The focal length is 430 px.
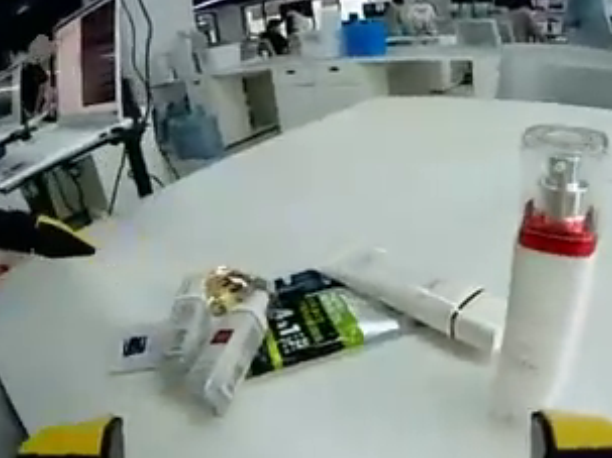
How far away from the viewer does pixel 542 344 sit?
0.583ft

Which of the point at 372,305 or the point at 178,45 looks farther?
the point at 178,45

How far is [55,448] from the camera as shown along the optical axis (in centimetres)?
7.9

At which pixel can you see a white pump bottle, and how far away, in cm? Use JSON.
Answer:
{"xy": [548, 279], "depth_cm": 16.4}

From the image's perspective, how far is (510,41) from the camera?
10.919 feet

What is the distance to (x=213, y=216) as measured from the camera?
1.881 feet

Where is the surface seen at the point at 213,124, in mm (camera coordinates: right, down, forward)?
(-842, -945, 3695)

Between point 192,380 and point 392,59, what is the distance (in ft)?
8.671

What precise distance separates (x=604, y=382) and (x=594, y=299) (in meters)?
0.094

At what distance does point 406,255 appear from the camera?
405mm

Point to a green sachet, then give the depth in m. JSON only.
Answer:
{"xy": [314, 321], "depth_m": 0.329}

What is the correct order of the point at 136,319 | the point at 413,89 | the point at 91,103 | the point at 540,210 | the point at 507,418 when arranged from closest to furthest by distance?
the point at 540,210 < the point at 507,418 < the point at 136,319 < the point at 91,103 < the point at 413,89

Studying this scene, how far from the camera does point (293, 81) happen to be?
3.021 m

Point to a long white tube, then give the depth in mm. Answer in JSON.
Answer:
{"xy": [421, 299], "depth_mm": 300}

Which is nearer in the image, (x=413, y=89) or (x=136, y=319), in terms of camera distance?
(x=136, y=319)

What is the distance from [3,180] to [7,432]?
42.9 centimetres

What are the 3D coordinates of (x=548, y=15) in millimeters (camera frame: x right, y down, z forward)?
(2478, -2235, 3469)

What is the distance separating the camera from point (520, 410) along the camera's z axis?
0.672ft

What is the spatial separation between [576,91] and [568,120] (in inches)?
12.00

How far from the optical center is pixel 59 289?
1.490 ft
